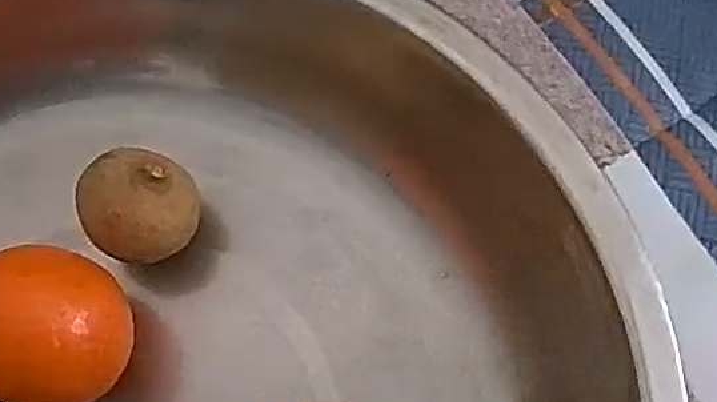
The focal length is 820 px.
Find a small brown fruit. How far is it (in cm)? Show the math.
Pixel: (141, 209)
Edges: (76, 185), (197, 226)
Size in pixels = √((197 - 76)² + (226 - 185)²) = 128 px
Real size ≈ 2.7 cm
Depth = focal length · real size / size in pixels = 820 · 2.7 / 128 = 17.3 cm
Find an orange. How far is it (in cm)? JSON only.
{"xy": [37, 318], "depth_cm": 14.9}
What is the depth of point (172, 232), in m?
0.169
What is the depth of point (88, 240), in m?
0.173
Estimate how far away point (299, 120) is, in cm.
18.3
